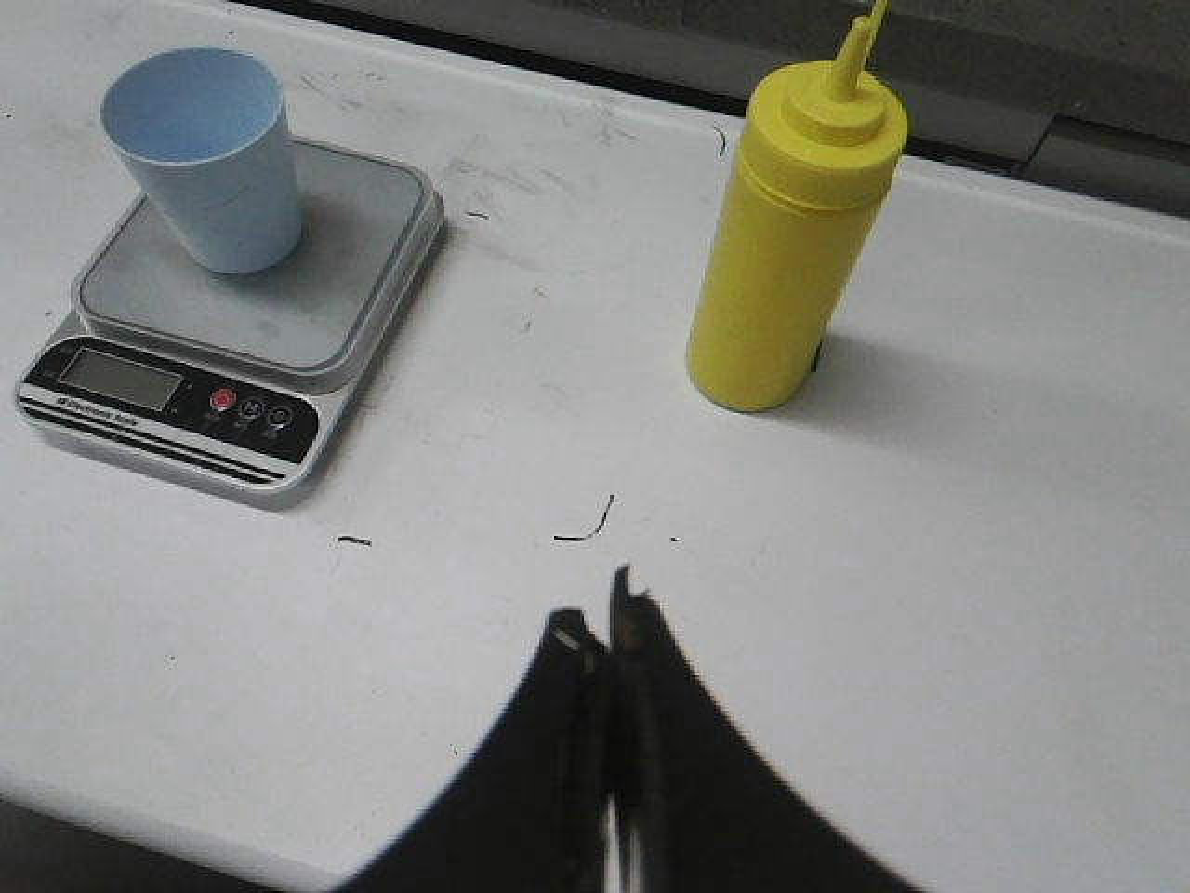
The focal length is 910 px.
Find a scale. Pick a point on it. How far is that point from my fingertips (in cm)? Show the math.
Where the fingertips would meet: at (613, 676), depth ≈ 11.7 cm
Scale: at (196, 376), depth ≈ 43.7 cm
Forward = object depth − fingertip depth = 43.7 − 11.7 = 32.0 cm
Right of the fingertips ≈ -19.0 cm
Down from the fingertips ≈ -5.5 cm
Distance = √(forward² + right² + down²) = √(32.0² + (-19.0)² + (-5.5)²) = 37.6 cm
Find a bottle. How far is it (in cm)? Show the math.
Location: (824, 134)
Opposite edges: (730, 178), (871, 225)
Size in the image = √((871 − 730)² + (225 − 178)²) = 149 px
True size ≈ 5.8 cm
Distance = focal length × true size / size in the image = 910 × 5.8 / 149 = 35.4 cm
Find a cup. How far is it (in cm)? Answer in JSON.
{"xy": [192, 116], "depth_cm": 42.3}
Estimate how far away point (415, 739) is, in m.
0.377
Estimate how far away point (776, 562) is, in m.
0.429
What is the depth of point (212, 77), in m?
0.417
